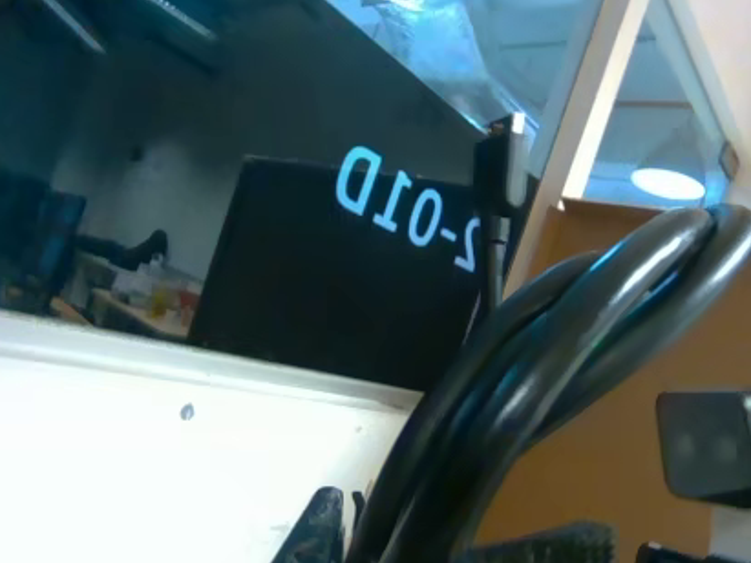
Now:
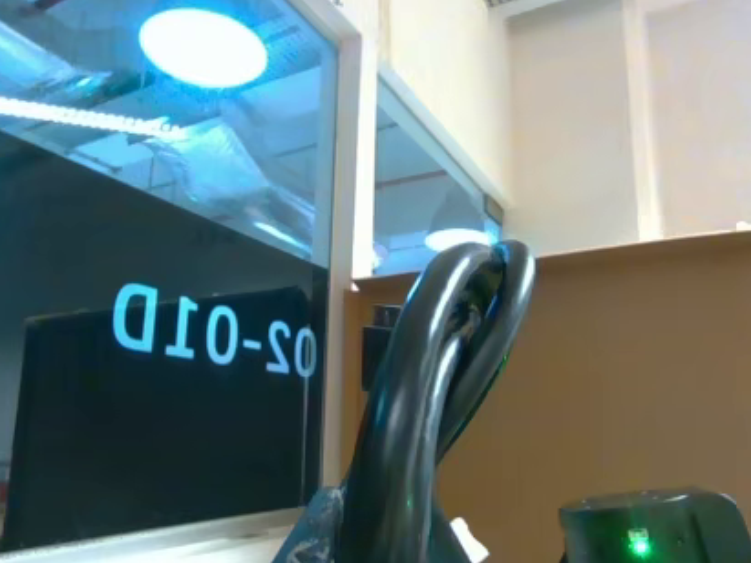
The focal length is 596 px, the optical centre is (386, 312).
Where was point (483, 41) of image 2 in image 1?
out of view
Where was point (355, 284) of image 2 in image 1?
[562, 203]
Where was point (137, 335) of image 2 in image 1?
[354, 197]
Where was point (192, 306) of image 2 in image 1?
[407, 183]
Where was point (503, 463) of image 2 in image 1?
hidden
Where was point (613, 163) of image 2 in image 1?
out of view
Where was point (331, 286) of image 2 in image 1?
[537, 199]
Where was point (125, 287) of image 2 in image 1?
[354, 149]
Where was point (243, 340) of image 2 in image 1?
[442, 229]
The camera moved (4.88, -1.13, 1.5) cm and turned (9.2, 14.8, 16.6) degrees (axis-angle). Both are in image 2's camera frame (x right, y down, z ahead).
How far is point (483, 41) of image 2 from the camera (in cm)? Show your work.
Same point in image 1: out of view, so can't triangulate
Estimated depth ≈ 197.9 cm
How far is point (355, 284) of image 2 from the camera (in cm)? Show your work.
Same point in image 1: (562, 203)
Lens distortion: small
Without the rotation = (562, 203) rotated by (-9.2, -14.8, -16.6) degrees = (381, 280)
Disparity in x = 381 − 355 = 26 px
Pixels from centre = 381 − 386 = -5 px
Depth = (focal length × move right − pixels from centre × move ahead) ÷ disparity = (596 × 4.88 − (-5) × 1.5) ÷ 26 = (2908.48 − (-7.5)) ÷ 26 = 2915.98 ÷ 26 = 112.2 cm
